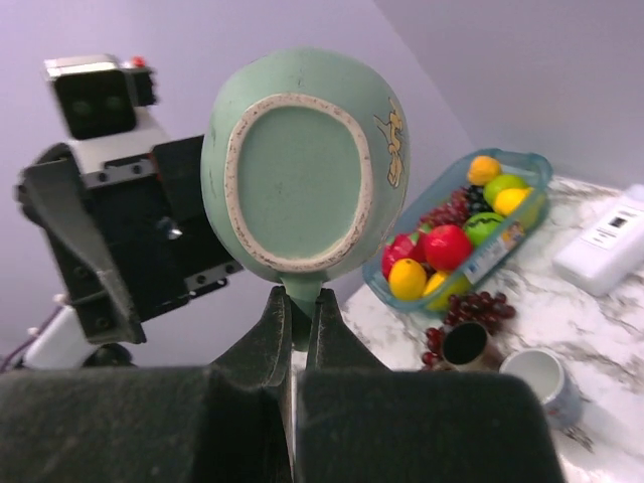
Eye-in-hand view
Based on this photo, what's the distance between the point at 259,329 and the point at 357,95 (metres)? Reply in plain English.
Straight-line distance, the point at 259,329 to the point at 357,95: 0.070m.

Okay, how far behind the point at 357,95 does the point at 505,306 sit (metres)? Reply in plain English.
Subtracting the depth of the point at 357,95 from that of the point at 505,306 gives 0.481m.

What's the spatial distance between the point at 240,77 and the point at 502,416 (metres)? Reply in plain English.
The estimated distance from the point at 502,416 to the point at 240,77 is 0.114m.

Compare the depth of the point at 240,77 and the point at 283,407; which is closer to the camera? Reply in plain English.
Looking at the point at 240,77 and the point at 283,407, the camera sits closer to the point at 283,407.

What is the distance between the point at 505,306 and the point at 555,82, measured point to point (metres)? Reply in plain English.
The distance from the point at 505,306 to the point at 555,82 is 0.333m.

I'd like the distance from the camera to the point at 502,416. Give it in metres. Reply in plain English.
Looking through the camera, the point at 502,416 is about 0.031m away.

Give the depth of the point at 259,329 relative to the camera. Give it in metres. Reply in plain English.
The point at 259,329 lies at roughly 0.100m from the camera.

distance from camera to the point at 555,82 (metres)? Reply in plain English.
From the viewpoint of this photo, the point at 555,82 is 0.560m away.

